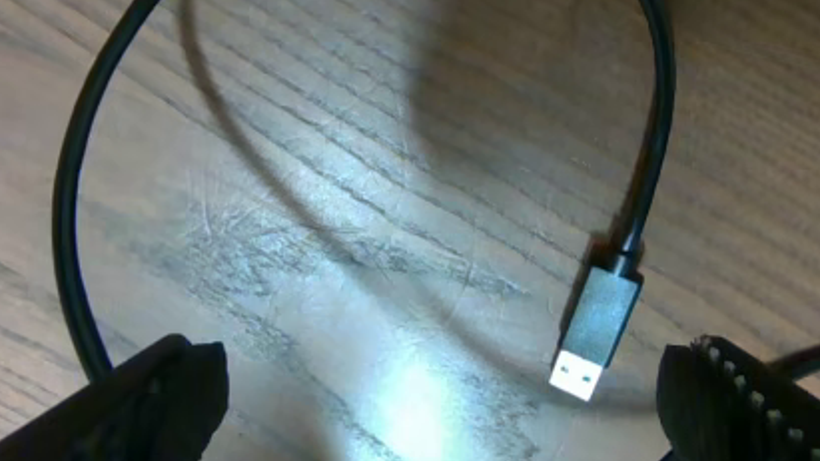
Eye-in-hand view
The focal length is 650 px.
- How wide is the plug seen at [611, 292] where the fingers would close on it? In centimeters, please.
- I'd say 1.5 centimeters.
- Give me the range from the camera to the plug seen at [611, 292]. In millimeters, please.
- It's about 172 millimeters away.
